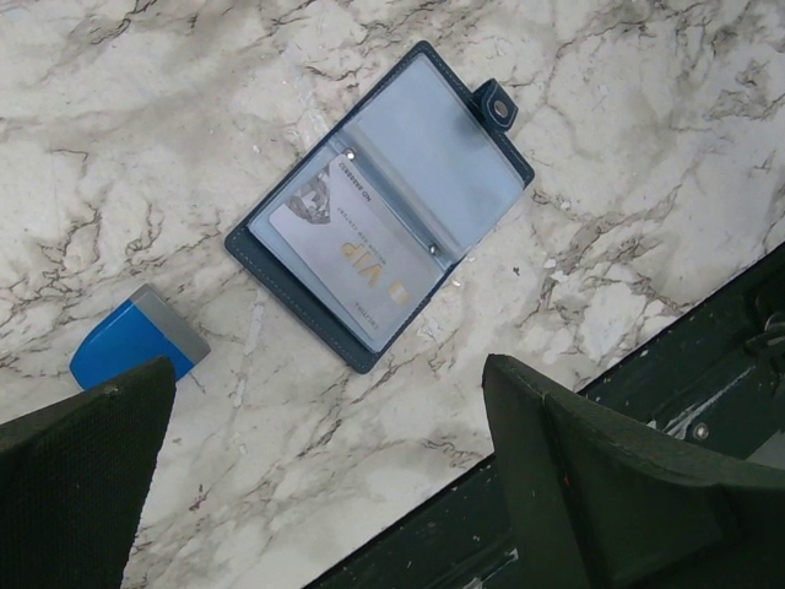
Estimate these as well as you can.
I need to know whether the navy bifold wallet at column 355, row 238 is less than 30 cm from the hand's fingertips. Yes.
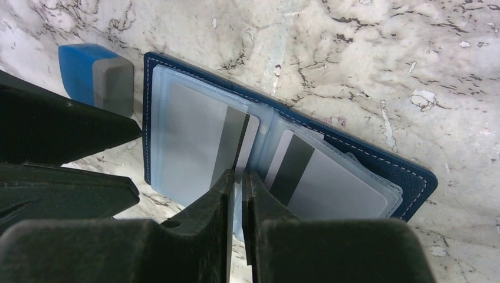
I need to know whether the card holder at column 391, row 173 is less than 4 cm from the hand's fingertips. No.
